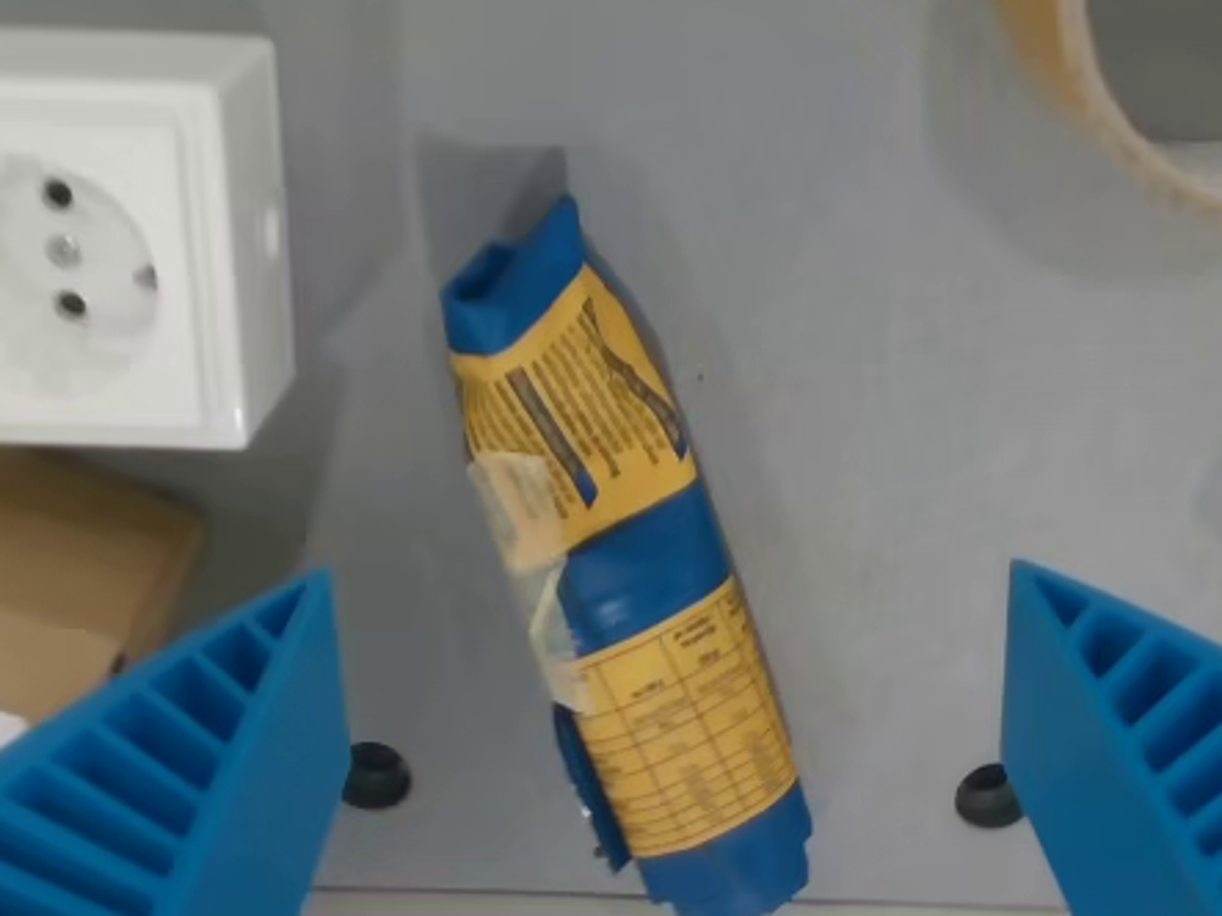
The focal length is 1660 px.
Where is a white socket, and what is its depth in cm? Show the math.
Position in the image: (62, 200)
Opposite edges: (56, 31), (56, 442)
Apparent span = 442 - 31 = 411 px
Real span ≈ 7.1 cm
Depth = focal length · real span / apparent span = 1660 · 7.1 / 411 = 28.7 cm
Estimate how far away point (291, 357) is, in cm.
31.6
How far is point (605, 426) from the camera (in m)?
0.307
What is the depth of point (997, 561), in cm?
35.0
